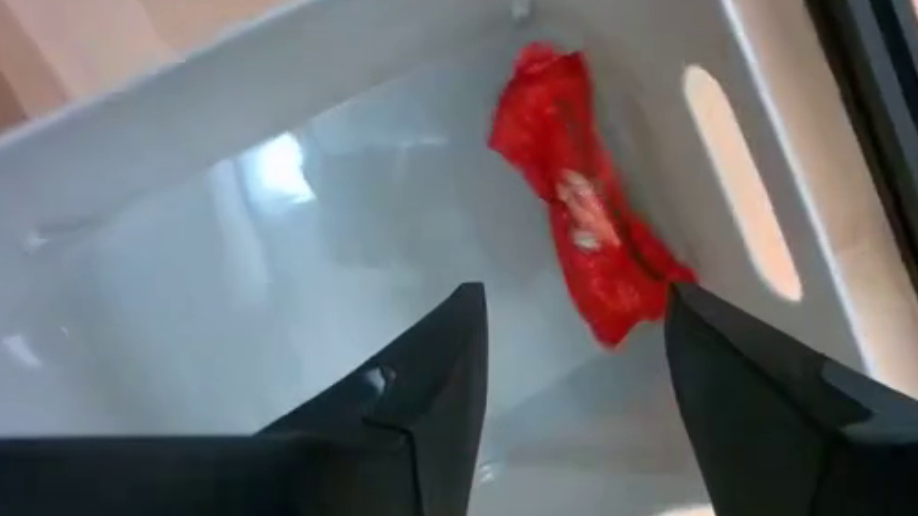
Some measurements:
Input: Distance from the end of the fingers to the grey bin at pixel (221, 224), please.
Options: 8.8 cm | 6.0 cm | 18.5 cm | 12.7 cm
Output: 12.7 cm
